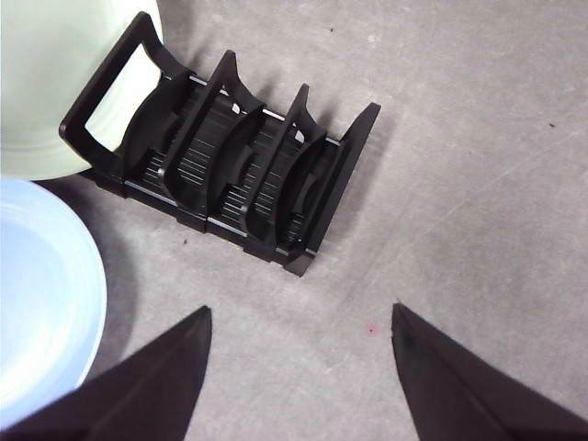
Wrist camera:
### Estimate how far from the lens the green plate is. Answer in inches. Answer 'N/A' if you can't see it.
11.9 inches

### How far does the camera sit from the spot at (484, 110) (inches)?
15.3 inches

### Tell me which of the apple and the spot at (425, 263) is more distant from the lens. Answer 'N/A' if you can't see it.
N/A

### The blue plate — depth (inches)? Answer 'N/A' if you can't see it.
11.6 inches

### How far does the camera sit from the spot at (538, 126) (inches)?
15.4 inches

